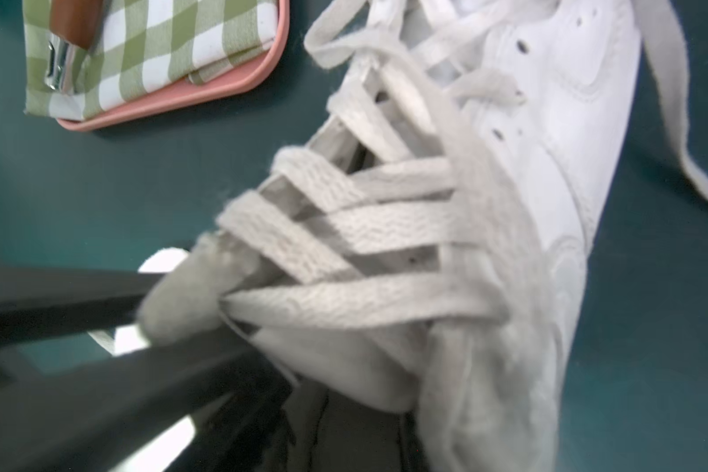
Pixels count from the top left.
What move in the plane normal to the approach direction makes the tool tip face the pink tray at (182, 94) head-on? Measure in centimeters. No need to be exact. Answer in JSON. Count right and down as positive. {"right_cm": -10, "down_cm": -9}
How far is the pink tray beyond where the jaws currently end, along the gripper axis? Measure in centimeters. No need to be exact. Answer in JSON. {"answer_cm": 15}
